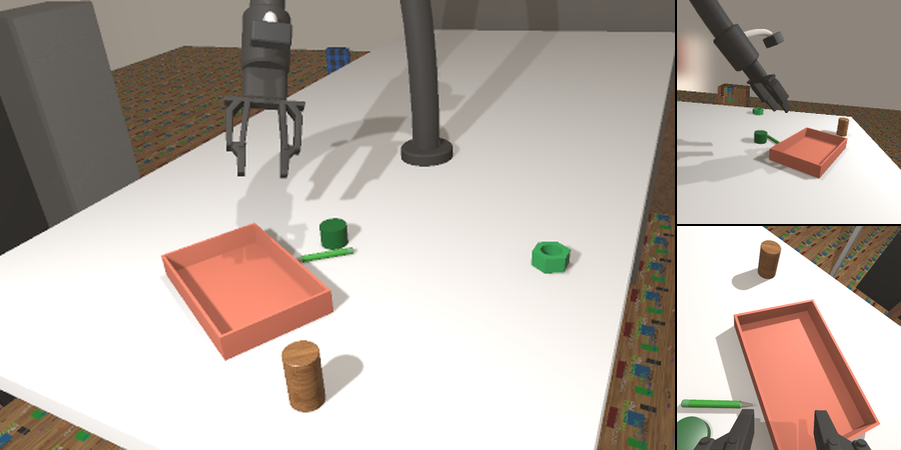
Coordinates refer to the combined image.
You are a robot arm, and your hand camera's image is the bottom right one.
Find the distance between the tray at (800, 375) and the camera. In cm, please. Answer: 28
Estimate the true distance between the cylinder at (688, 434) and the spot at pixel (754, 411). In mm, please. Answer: 78
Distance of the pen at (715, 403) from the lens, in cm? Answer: 23
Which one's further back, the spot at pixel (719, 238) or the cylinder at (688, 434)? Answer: spot at pixel (719, 238)
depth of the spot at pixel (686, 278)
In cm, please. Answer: 32
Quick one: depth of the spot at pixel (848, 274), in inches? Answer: 69
